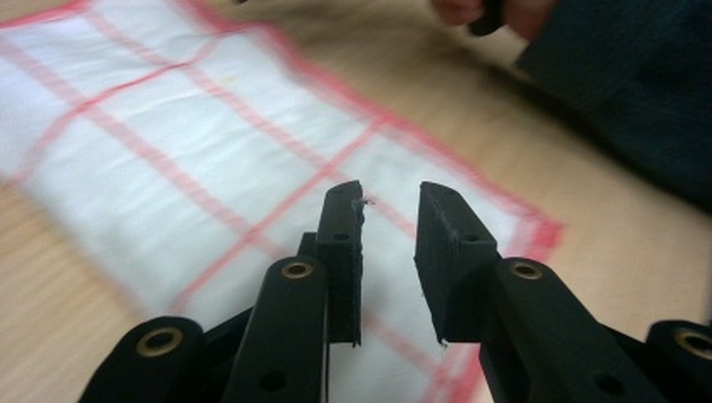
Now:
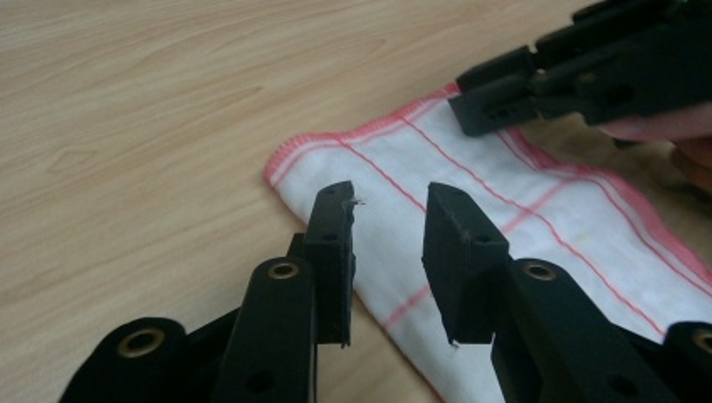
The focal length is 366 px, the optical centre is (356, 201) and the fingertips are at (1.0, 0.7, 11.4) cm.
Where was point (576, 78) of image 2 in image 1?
out of view
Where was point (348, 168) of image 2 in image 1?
out of view
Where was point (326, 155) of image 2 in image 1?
out of view
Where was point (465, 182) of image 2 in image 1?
[118, 54]
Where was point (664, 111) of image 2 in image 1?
out of view
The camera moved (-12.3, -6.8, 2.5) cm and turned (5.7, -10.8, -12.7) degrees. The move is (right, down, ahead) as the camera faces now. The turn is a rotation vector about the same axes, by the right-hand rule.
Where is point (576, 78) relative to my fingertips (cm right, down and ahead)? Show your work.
In image 1: out of view, so can't triangulate
Depth ~ 14.5 cm
Right of the camera ~ 8.8 cm
Down from the camera ~ -5.0 cm
Offset = (right, down, depth) - fingertips = (8.8, -5.0, 14.5) - (1.0, 0.7, 11.4) = (7.8, -5.7, 3.1) cm
Between the fingers? no
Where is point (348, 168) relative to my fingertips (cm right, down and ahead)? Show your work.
In image 1: out of view, so can't triangulate
Depth ~ 16.6 cm
Right of the camera = (x - centre x) * depth / focal length = (348 - 356) * 16.6 / 366 = -0.4 cm
Down from the camera = (y - centre y) * depth / focal length = (168 - 201) * 16.6 / 366 = -1.5 cm
Offset = (right, down, depth) - fingertips = (-0.4, -1.5, 16.6) - (1.0, 0.7, 11.4) = (-1.4, -2.2, 5.2) cm
Between the fingers? no
